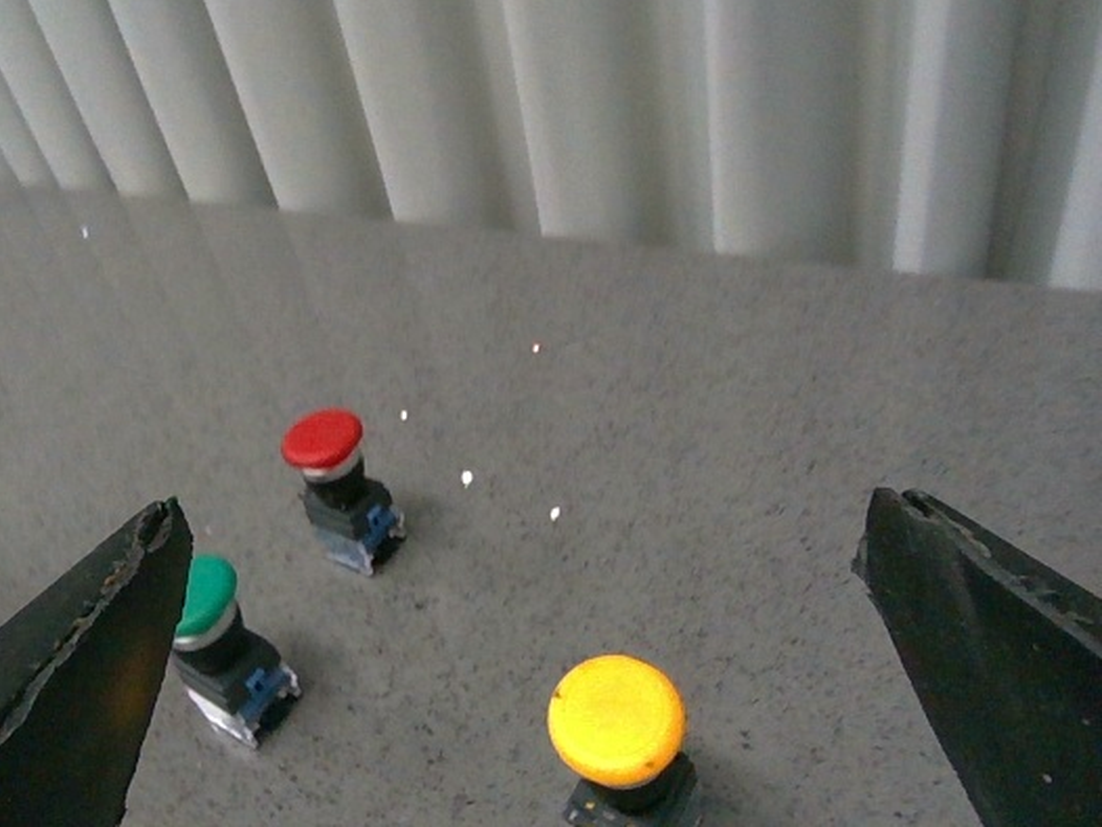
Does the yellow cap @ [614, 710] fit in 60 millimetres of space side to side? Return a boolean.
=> True
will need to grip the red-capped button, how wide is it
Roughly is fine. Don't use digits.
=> Thirty-five millimetres
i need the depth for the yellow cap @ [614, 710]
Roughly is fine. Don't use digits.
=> Two hundred thirty-five millimetres
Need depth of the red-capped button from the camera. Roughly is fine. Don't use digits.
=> Three hundred sixty-seven millimetres
